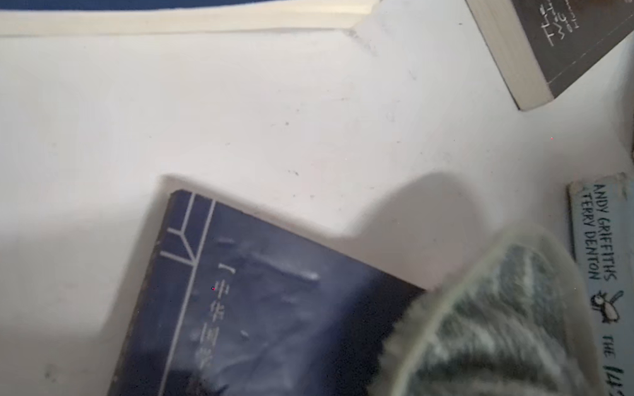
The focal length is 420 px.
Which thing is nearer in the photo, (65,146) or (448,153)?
(65,146)

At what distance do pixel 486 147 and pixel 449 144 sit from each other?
0.022 meters

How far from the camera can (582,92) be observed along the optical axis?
245mm

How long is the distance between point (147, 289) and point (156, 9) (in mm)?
64

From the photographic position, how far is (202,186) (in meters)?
0.108

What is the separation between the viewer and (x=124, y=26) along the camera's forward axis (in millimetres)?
98

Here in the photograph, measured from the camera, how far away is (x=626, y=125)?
0.880 feet

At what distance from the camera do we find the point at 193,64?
0.113m

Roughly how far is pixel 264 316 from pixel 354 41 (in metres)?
0.096

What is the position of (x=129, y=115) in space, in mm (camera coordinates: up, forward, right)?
(19, 99, -47)

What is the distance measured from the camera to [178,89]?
0.108 meters

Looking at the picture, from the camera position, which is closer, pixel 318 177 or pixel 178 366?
pixel 178 366

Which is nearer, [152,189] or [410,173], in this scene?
[152,189]

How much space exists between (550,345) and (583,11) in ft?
0.527

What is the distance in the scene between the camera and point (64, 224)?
85 mm

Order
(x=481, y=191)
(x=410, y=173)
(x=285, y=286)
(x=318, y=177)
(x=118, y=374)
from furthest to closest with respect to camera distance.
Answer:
1. (x=481, y=191)
2. (x=410, y=173)
3. (x=318, y=177)
4. (x=285, y=286)
5. (x=118, y=374)

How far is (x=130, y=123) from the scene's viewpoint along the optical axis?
0.098 m

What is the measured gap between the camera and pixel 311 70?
138 millimetres

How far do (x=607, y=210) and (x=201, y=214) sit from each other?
0.179 meters

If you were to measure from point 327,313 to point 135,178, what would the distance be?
5.7 centimetres

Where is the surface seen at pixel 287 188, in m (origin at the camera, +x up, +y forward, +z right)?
(0.003, 0.124, -0.010)

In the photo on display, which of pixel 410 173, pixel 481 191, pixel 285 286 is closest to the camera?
pixel 285 286

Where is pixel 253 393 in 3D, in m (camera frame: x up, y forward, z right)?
(-0.041, 0.095, -0.015)
